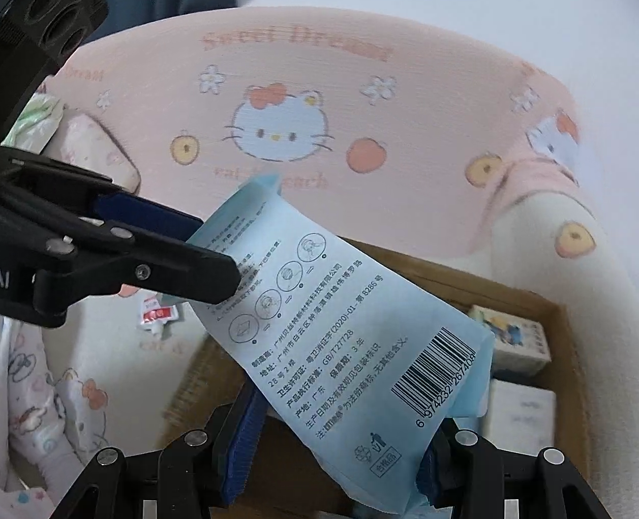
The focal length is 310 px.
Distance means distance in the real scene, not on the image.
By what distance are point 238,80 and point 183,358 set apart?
0.482m

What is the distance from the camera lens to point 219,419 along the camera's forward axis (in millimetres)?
83

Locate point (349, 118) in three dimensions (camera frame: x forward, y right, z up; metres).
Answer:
(0.490, 0.049, 0.239)

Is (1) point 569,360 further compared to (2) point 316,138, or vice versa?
(2) point 316,138

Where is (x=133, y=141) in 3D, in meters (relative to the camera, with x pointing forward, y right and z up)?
(0.589, -0.422, 0.281)

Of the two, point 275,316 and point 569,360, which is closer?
point 275,316

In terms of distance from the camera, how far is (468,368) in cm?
8.7

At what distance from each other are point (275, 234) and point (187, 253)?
40 millimetres

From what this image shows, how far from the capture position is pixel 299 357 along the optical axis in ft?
0.348

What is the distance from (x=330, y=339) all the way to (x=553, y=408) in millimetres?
261

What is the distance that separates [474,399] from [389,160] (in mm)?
477

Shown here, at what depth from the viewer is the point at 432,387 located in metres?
0.086

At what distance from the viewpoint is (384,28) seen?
392 millimetres

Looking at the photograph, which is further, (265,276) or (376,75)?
(376,75)

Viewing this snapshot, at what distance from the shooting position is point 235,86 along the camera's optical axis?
0.502m

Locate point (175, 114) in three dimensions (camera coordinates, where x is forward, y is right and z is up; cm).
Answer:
(54.9, -29.6, 30.7)

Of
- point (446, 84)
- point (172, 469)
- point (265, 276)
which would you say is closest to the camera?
point (172, 469)

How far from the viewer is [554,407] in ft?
0.677

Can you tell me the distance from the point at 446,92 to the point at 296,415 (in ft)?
1.636

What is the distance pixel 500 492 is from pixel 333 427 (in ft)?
0.188

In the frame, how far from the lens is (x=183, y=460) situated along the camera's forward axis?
6.2cm

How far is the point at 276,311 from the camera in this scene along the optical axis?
117 mm

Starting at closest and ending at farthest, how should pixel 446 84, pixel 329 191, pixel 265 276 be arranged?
pixel 265 276 < pixel 446 84 < pixel 329 191
